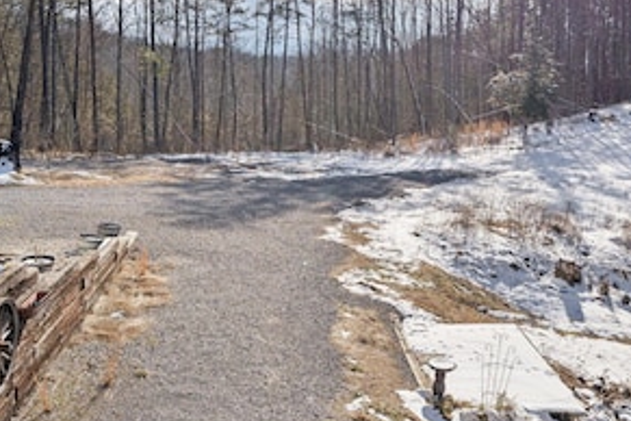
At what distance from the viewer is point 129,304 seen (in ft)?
21.3

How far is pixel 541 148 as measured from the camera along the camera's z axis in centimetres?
1582

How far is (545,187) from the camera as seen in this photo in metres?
12.6

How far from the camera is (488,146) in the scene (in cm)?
1709

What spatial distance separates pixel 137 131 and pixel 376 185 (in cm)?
1304

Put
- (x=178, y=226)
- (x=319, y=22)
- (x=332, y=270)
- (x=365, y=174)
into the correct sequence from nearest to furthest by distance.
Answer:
(x=332, y=270) → (x=178, y=226) → (x=365, y=174) → (x=319, y=22)

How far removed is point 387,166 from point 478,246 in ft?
21.7

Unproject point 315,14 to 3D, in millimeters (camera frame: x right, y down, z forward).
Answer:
(7, -6692, 24626)

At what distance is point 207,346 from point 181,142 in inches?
717

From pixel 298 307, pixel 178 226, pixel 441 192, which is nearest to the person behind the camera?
pixel 298 307

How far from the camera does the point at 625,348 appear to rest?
7.08 meters

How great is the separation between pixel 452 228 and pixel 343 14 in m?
16.9

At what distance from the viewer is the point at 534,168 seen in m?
14.1

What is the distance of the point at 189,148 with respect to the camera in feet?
67.6

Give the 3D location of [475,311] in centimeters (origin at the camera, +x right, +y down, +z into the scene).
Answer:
(161, 98, 753)

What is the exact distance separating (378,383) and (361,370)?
22 cm

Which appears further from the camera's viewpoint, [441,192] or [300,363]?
[441,192]

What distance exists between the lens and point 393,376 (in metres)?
5.50

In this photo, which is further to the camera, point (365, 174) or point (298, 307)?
point (365, 174)

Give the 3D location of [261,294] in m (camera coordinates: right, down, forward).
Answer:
(-0.49, 0.74, 7.00)

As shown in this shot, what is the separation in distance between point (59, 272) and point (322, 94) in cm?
2218

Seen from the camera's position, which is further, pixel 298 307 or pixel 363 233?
pixel 363 233

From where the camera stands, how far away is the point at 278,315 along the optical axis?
21.2 ft
